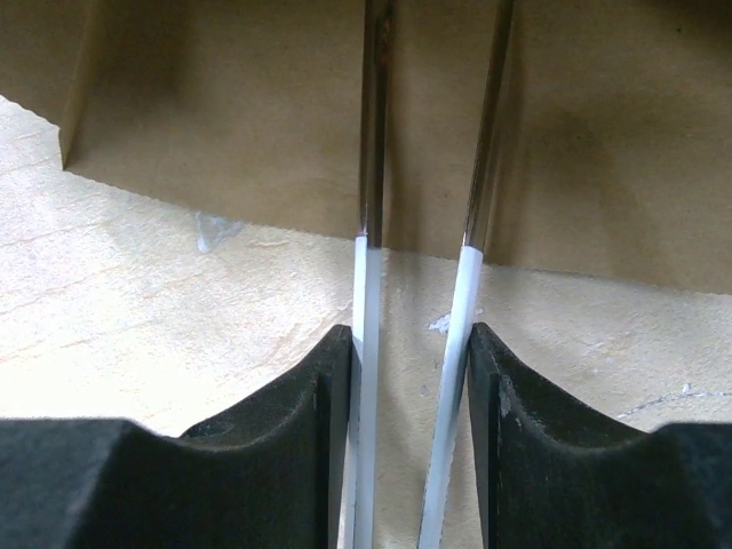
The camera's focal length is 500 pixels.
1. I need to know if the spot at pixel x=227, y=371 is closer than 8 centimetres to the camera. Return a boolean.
false
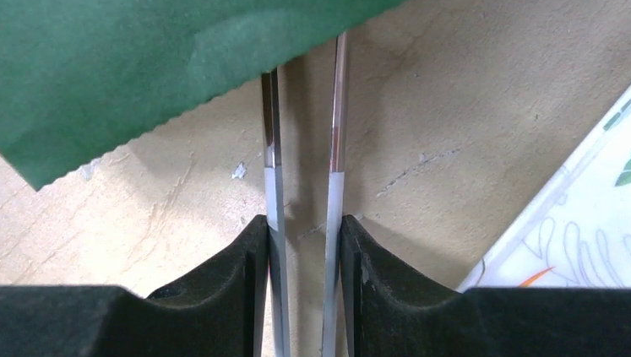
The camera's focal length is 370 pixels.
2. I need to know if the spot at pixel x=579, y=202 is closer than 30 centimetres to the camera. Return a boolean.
true
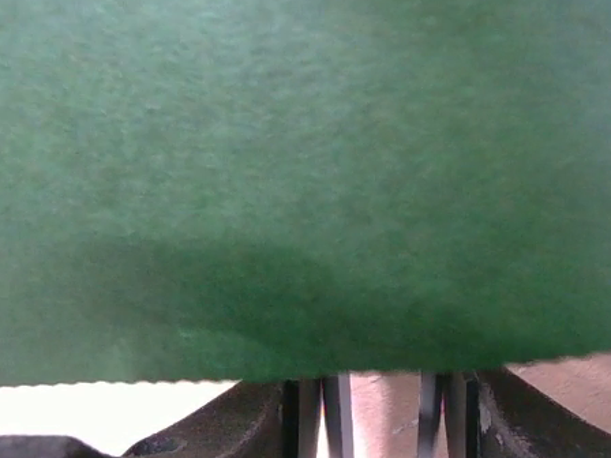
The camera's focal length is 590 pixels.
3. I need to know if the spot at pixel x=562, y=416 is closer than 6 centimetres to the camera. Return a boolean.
false
